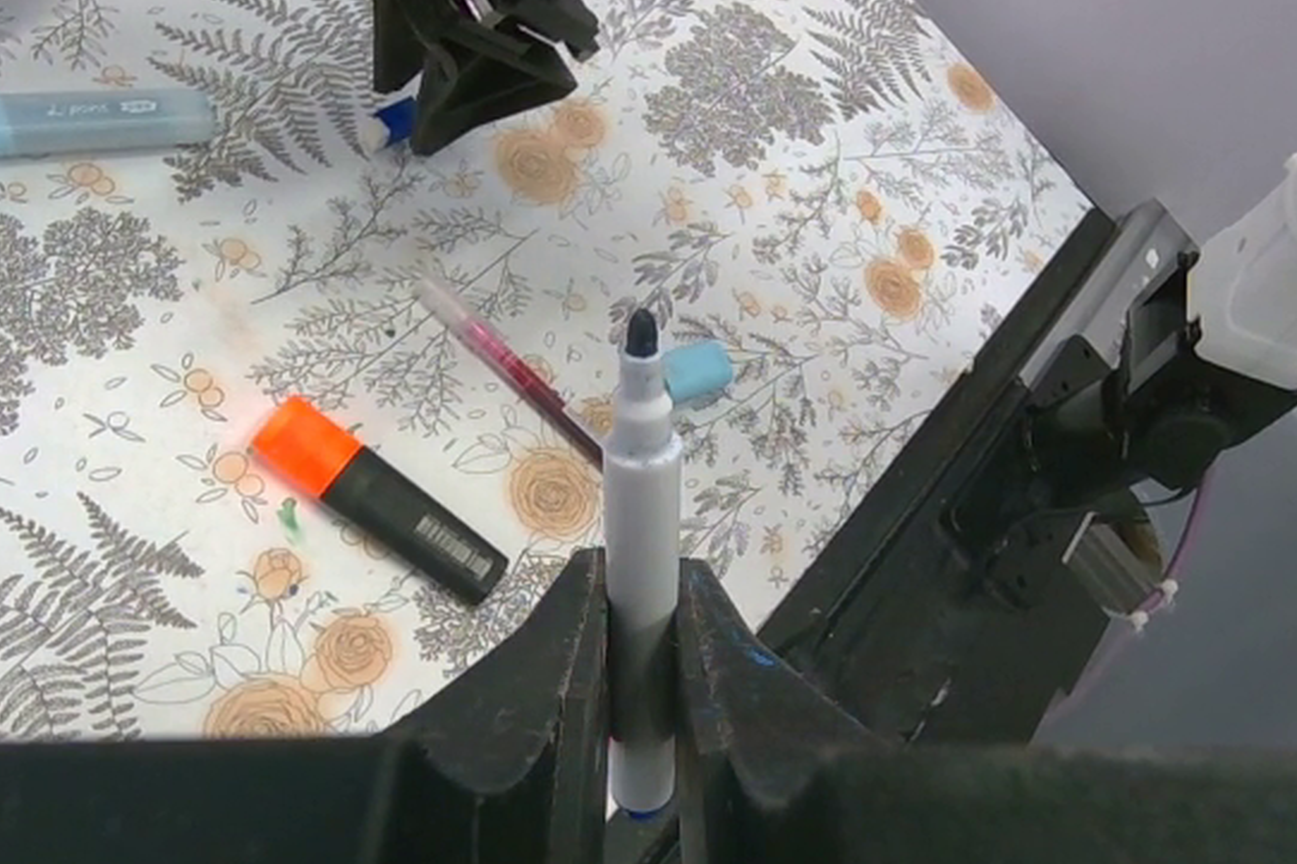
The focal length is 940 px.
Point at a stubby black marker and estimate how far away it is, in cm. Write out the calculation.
Location: (305, 443)
Edge pixels: (271, 420), (491, 589)
Span in pixels = sqrt((491 - 271)^2 + (589 - 420)^2) = 277 px
True span: about 10.3 cm
Distance from the camera = focal length * true span / span in pixels = 940 * 10.3 / 277 = 35.0 cm
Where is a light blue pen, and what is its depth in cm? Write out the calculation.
Location: (8, 120)
Edge pixels: (58, 92), (61, 154)
Span in pixels = sqrt((61 - 58)^2 + (154 - 92)^2) = 62 px
True span: about 2.3 cm
Distance from the camera = focal length * true span / span in pixels = 940 * 2.3 / 62 = 34.9 cm
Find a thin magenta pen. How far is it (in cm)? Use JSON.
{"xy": [439, 297], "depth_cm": 40.3}
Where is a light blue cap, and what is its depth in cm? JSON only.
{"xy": [699, 369], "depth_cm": 43.8}
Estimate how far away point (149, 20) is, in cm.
39.8
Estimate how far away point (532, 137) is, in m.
0.468
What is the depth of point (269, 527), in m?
0.346
